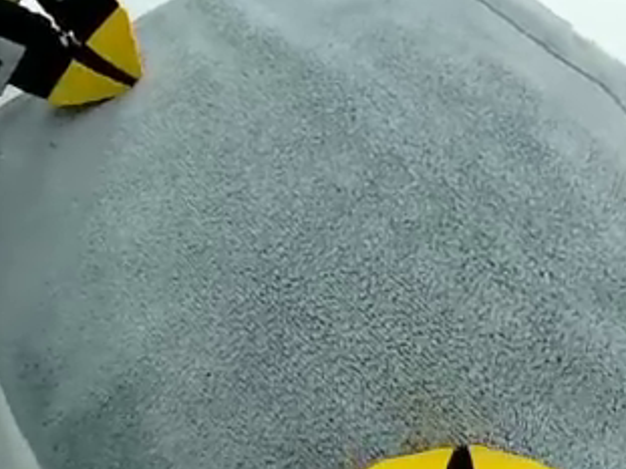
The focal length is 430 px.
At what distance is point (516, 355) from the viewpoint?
122 millimetres

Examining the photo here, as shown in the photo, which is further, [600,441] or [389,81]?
[389,81]

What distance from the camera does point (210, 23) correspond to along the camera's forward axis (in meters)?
0.21

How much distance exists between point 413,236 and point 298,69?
0.10 metres

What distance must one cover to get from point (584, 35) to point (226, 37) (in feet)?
0.77

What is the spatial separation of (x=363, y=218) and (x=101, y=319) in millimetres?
99

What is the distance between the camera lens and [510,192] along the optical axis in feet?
0.50

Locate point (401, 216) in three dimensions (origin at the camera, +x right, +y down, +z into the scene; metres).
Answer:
(0.031, -0.007, 0.149)

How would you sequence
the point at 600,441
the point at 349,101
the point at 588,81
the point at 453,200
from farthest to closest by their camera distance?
the point at 588,81 > the point at 349,101 > the point at 453,200 > the point at 600,441

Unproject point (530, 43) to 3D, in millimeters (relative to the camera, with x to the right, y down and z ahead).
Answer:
(121, -119, 213)

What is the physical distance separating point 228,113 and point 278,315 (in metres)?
0.09

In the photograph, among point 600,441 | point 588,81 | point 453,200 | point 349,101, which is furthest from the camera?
point 588,81

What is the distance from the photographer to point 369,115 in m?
0.17

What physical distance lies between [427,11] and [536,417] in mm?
220

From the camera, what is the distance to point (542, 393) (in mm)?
115

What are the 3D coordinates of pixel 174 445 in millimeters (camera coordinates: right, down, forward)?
(-46, 60, 111)

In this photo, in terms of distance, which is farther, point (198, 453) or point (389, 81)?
point (389, 81)

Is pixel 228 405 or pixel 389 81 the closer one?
pixel 228 405

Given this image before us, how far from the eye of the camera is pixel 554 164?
16.1 cm

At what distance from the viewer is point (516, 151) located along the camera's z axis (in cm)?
16.4

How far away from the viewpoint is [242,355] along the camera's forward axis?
125 millimetres

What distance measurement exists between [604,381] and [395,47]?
0.18 m

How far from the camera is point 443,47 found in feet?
0.66
